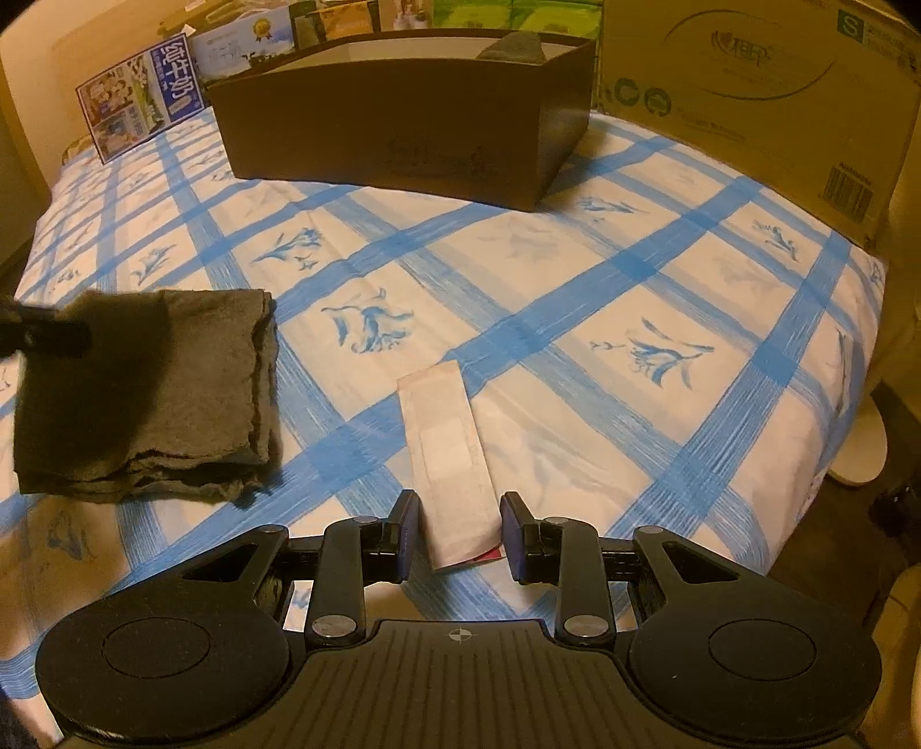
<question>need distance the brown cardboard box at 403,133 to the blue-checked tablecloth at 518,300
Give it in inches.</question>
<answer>approx 6.7 inches</answer>
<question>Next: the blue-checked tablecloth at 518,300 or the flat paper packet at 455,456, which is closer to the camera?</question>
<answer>It's the flat paper packet.</answer>
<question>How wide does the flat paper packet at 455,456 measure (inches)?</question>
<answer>roughly 1.1 inches</answer>
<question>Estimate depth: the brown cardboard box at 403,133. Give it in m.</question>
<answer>Looks like 0.286 metres.</answer>
